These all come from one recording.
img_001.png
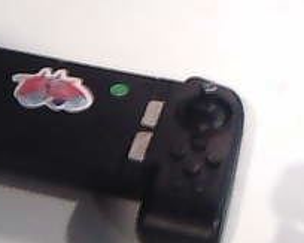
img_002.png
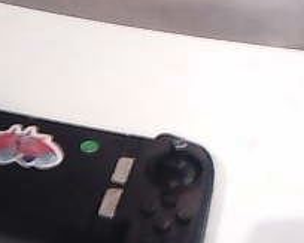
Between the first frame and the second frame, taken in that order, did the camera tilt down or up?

up

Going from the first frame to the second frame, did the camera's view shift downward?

no

